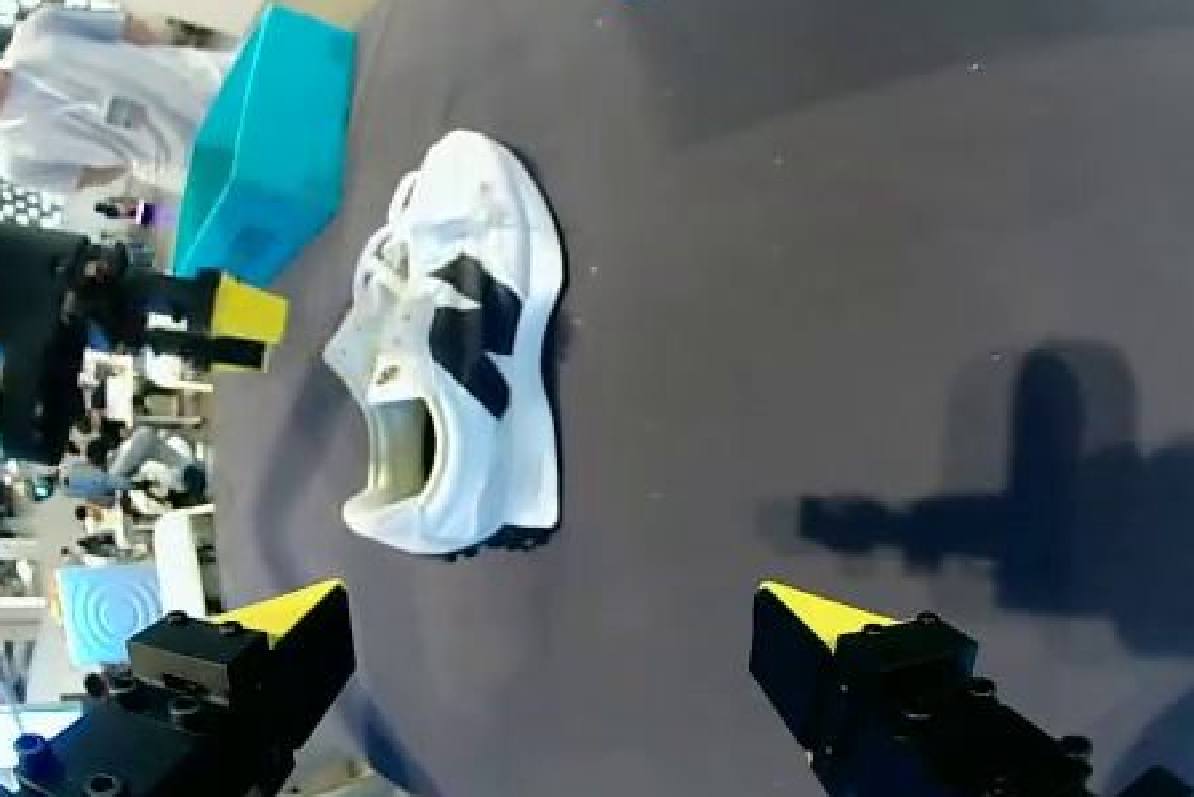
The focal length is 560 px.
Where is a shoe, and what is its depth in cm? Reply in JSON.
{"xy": [438, 345], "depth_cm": 30.9}
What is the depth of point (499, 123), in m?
0.411
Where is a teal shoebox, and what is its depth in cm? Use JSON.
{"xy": [265, 171], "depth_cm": 52.0}
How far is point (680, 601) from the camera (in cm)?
28.8
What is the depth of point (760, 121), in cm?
26.7
